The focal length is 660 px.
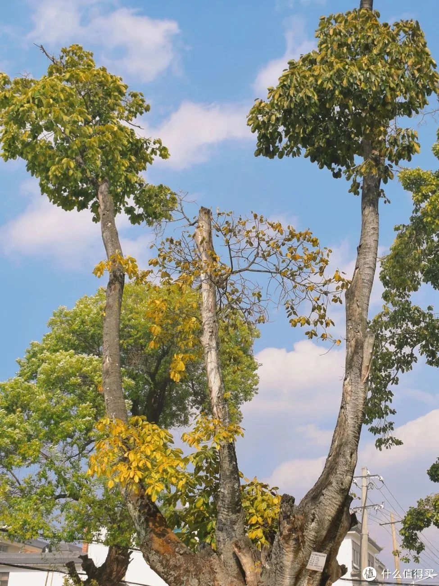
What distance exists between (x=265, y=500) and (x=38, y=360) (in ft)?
60.9

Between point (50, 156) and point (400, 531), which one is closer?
point (50, 156)

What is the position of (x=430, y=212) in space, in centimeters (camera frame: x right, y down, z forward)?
(669, -255, 2092)

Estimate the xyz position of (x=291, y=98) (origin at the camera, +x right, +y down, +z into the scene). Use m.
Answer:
(1.27, -3.44, 11.64)

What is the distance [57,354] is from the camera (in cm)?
2592

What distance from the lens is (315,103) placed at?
11.8 metres

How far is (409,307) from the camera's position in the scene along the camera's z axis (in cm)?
2205

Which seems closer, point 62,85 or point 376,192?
point 376,192

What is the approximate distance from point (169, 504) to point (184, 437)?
1764 millimetres

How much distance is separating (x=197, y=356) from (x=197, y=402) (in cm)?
1793

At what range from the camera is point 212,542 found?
35.5 feet

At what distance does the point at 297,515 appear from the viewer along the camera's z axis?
9.41 m

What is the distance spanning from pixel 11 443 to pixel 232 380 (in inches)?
389

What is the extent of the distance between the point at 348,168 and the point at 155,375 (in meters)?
17.9

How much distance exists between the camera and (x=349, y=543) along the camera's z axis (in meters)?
45.2

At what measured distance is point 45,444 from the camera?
23.7 metres

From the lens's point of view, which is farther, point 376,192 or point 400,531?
point 400,531

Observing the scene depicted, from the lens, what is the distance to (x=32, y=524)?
69.4 feet

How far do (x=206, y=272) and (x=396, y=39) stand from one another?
17.8 feet

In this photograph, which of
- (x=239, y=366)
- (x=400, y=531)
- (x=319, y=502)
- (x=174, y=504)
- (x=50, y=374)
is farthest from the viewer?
(x=50, y=374)

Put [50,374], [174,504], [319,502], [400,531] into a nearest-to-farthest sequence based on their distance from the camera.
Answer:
[319,502], [174,504], [400,531], [50,374]

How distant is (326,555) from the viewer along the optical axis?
945 centimetres

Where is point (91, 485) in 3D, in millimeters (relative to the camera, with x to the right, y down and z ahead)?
(-4435, 6660, 22766)
